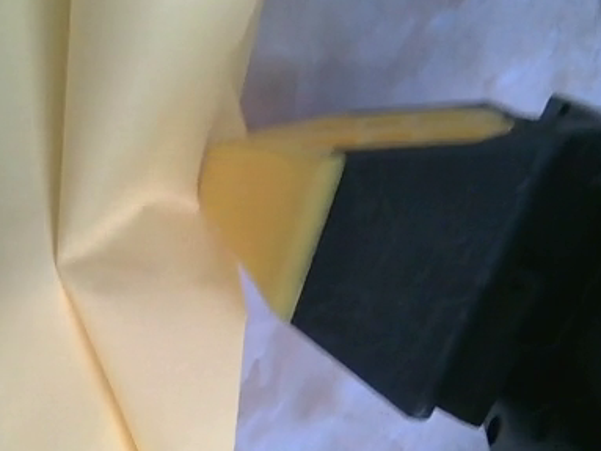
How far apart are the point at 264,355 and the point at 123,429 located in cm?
5.2

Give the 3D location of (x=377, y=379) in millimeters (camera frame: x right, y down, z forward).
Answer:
(14, 29, 117)

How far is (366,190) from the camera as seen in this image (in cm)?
10.4

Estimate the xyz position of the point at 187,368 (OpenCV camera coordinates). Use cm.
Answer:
(-2.9, 3.7, 15.7)

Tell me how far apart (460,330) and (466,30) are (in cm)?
14.3

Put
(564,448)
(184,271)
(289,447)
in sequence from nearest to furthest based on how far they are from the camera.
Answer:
(564,448) → (184,271) → (289,447)

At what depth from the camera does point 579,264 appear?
10.9cm

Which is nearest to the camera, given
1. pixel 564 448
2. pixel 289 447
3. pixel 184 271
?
pixel 564 448

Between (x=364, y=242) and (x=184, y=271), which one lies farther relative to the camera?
(x=184, y=271)

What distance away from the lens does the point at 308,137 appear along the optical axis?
11.9 cm

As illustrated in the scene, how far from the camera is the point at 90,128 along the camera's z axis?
11.4cm

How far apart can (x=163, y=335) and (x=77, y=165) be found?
0.051 meters

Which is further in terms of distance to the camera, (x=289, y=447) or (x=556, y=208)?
(x=289, y=447)

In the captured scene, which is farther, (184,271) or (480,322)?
(184,271)

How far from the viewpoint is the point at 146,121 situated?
12.4cm

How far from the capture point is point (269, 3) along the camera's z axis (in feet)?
0.469

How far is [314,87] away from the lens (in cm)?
16.5

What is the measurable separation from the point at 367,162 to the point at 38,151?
0.058 meters

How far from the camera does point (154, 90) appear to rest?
0.123m

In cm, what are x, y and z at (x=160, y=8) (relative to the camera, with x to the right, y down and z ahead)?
(-2.7, -4.2, 12.0)

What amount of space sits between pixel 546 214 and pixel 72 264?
0.086 m

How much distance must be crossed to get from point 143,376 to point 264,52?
8.2 cm

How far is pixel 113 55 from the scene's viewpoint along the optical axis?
114 millimetres
